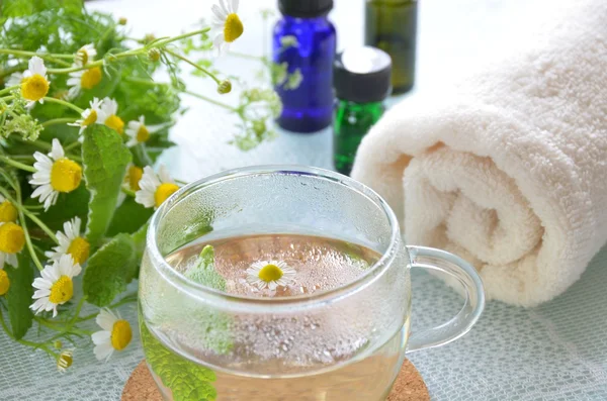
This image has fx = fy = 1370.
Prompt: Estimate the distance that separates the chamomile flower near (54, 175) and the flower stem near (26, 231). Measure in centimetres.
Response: about 2.2 centimetres

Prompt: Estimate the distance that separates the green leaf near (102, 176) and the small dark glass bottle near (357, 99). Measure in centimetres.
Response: about 14.7 centimetres

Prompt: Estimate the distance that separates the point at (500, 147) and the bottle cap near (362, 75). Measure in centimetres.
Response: about 10.5 centimetres

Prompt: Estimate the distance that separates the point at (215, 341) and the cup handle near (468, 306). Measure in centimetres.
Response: about 9.6 centimetres

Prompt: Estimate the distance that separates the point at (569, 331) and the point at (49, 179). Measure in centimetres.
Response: about 20.1 centimetres

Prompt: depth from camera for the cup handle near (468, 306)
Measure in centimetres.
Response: about 45.9 centimetres

